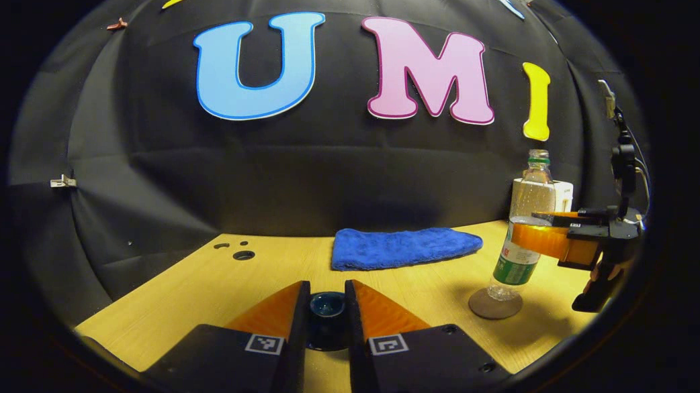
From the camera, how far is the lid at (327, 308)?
4.8 in

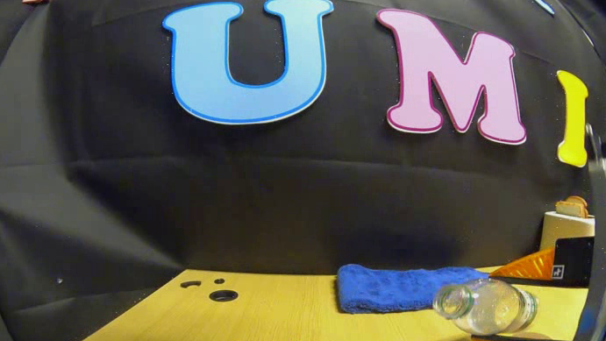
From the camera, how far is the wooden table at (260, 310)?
16.1 in

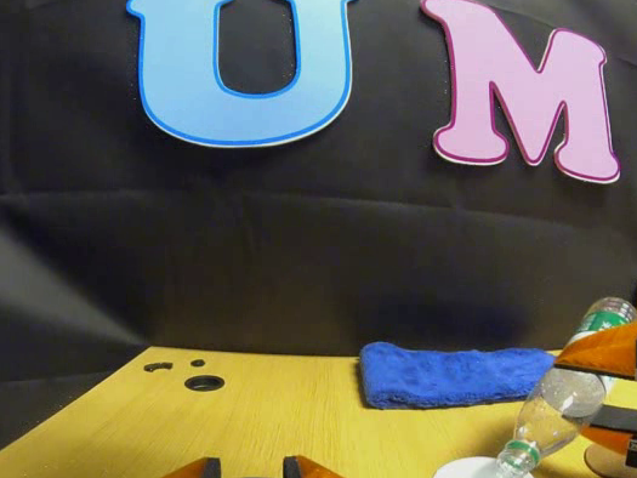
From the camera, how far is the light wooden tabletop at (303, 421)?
15.5 in

